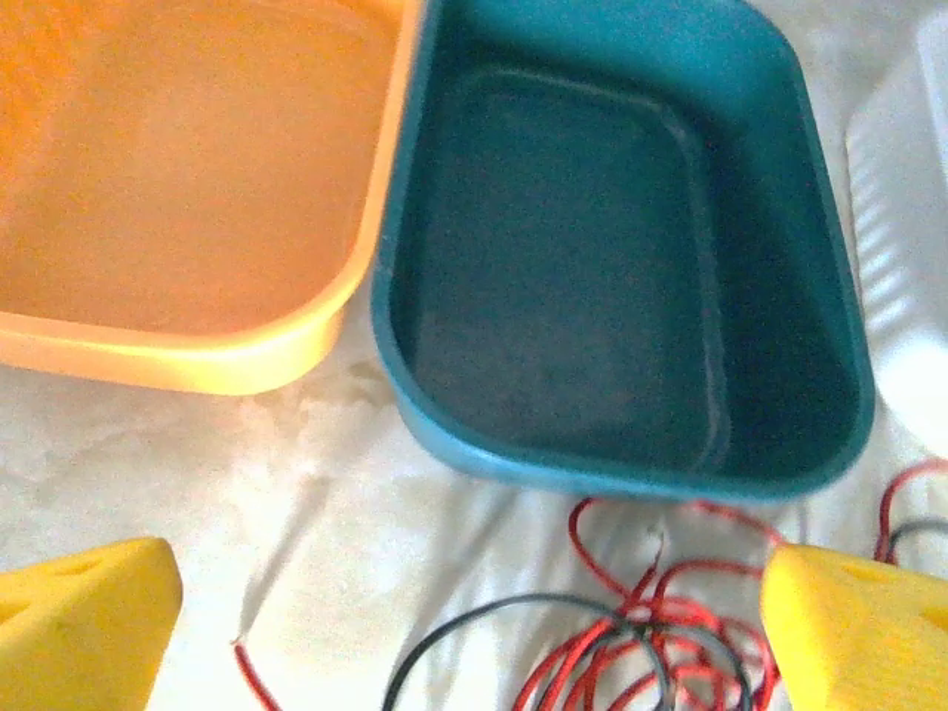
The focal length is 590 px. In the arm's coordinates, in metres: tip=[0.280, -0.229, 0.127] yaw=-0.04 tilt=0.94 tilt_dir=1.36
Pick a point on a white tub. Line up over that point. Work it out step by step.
White tub: pixel (911, 267)
Going straight down, the gripper lands at: (393, 612)
Error right in the image: about 0.213 m
Error up in the image: about 0.138 m
Image right, in the arm's axes = (cos(yaw), sin(yaw)) = (cos(-0.04), sin(-0.04)) = (0.999, -0.040)
Image up, in the arm's axes = (-sin(yaw), cos(yaw)) = (0.040, 0.999)
Move = error right * image right + error up * image up = 0.213 * (0.999, -0.040) + 0.138 * (0.040, 0.999) = (0.218, 0.129) m
Target = tip + move = (0.280, -0.229) + (0.218, 0.129) = (0.498, -0.100) m
Length of the move = sqrt(0.218^2 + 0.129^2) = 0.253 m
Lined up to begin with (within 0.02 m)? 0.253 >= 0.02, so no
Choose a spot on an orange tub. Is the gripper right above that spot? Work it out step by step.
Orange tub: pixel (178, 178)
Going straight down, the gripper lands at: (393, 612)
Error right in the image: about -0.102 m
Error up in the image: about 0.167 m
Image right, in the arm's axes = (cos(yaw), sin(yaw)) = (cos(-0.04), sin(-0.04)) = (0.999, -0.040)
Image up, in the arm's axes = (-sin(yaw), cos(yaw)) = (0.040, 0.999)
Move = error right * image right + error up * image up = -0.102 * (0.999, -0.040) + 0.167 * (0.040, 0.999) = (-0.095, 0.171) m
Target = tip + move = (0.280, -0.229) + (-0.095, 0.171) = (0.185, -0.058) m
Length of the move = sqrt((-0.095)^2 + 0.171^2) = 0.196 m
Lined up (within 0.02 m)? 0.196 >= 0.02, so no
